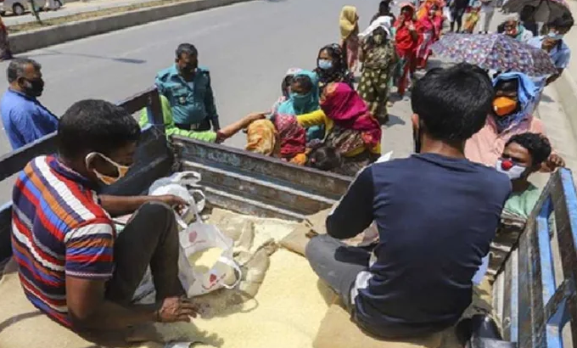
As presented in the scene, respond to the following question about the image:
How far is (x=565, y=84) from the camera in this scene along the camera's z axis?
8.22 m

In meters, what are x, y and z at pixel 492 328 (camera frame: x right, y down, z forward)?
(0.90, 0.68, 1.88)

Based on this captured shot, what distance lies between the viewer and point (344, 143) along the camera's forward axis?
3.27m

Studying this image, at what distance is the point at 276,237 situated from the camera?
2.80 m

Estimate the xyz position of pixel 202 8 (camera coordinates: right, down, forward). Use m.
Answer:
(-3.75, -7.17, 18.10)

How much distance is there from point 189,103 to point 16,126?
53.3 inches

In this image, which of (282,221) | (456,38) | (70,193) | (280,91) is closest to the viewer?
(70,193)

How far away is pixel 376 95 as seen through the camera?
620 cm

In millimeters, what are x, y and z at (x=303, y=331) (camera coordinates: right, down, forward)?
(76, 817, 2181)

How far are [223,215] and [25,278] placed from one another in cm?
142

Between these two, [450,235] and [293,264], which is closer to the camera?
[450,235]

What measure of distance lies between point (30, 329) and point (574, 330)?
2005 mm

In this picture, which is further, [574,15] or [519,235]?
[574,15]

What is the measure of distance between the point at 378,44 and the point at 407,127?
1.33m

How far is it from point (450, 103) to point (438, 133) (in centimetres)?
12

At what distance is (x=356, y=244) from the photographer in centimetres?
245

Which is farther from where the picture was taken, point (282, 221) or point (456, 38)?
point (456, 38)

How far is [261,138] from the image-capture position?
3102 mm

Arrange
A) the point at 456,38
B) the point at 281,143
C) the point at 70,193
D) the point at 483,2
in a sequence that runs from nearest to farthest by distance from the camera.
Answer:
the point at 70,193, the point at 281,143, the point at 456,38, the point at 483,2

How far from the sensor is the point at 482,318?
1925 mm

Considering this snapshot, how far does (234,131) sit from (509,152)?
1883mm

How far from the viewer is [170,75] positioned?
3.64 meters

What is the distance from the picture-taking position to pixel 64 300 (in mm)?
1664
